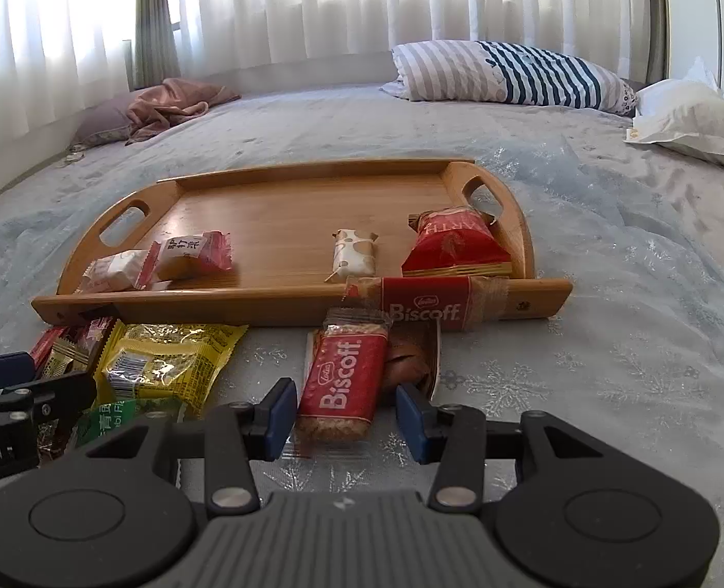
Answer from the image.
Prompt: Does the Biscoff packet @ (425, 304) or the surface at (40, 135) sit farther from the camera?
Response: surface at (40, 135)

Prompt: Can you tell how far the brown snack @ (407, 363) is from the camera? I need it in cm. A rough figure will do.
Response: 17

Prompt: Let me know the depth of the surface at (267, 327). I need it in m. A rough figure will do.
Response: 0.22

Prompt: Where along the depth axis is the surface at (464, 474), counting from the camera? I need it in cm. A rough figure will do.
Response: 6

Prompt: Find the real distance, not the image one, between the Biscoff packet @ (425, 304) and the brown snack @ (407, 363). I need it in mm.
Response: 37

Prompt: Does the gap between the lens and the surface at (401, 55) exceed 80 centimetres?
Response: Yes

